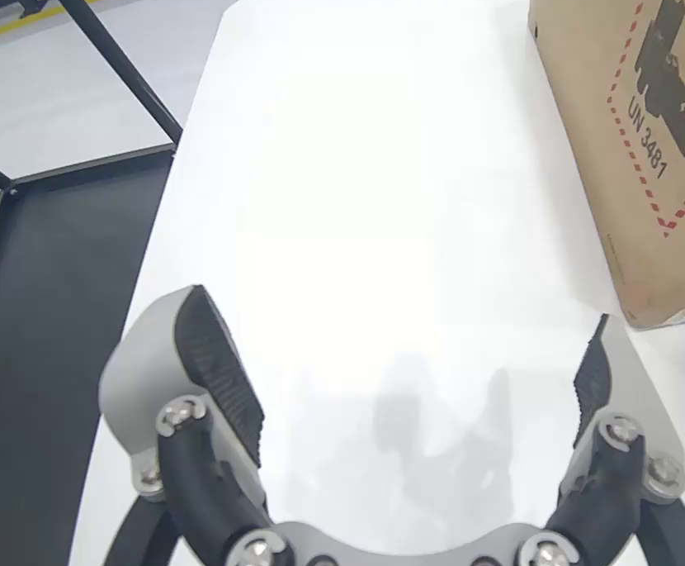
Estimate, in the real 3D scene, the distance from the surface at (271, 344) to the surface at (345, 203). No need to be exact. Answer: 12 centimeters
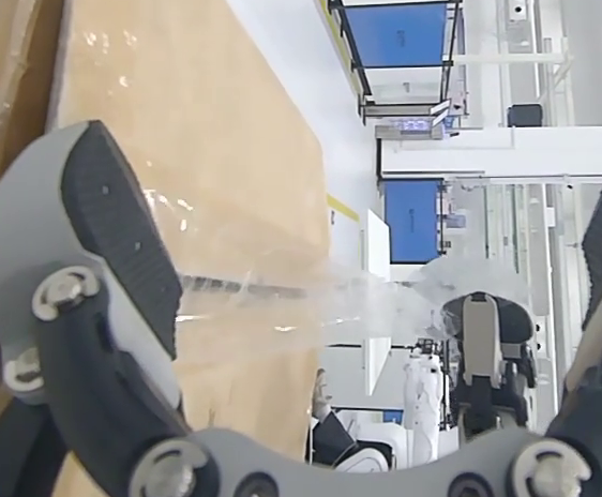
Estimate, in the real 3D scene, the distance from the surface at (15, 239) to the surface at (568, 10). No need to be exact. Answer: 849 centimeters
